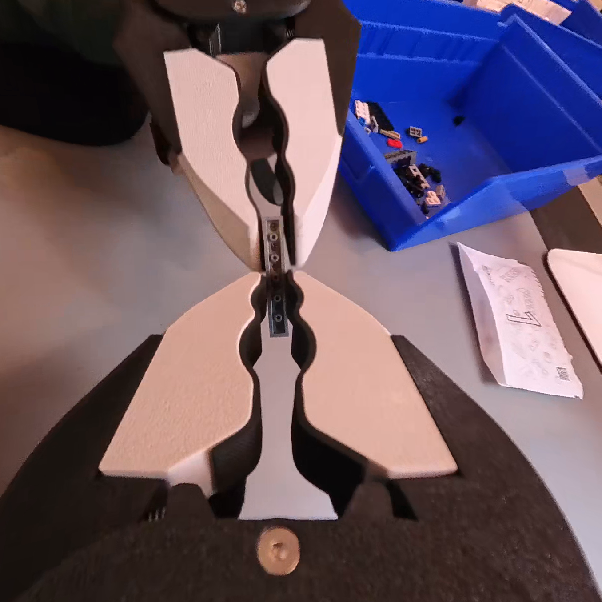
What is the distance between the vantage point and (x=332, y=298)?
112 mm

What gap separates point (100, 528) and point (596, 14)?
0.90 metres

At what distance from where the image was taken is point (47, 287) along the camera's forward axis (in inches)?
7.65

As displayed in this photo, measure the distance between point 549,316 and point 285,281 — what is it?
32.1 cm

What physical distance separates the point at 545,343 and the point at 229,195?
31.8 centimetres

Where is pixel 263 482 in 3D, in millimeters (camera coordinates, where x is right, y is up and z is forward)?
(-21, -99, 194)

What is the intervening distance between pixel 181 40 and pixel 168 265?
12.8cm

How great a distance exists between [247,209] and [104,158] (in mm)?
176

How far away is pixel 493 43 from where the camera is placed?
1.453ft

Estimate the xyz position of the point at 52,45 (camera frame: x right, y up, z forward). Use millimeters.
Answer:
(-175, 179, 239)

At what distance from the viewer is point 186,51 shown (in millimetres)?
138

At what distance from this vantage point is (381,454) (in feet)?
0.22

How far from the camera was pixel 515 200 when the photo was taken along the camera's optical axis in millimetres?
332

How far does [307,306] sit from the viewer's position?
0.11 m

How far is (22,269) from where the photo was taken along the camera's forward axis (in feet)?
0.63

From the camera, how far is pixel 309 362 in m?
0.09

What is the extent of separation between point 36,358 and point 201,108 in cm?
14.9

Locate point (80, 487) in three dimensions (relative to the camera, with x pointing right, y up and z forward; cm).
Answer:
(-3.8, -3.2, 5.9)
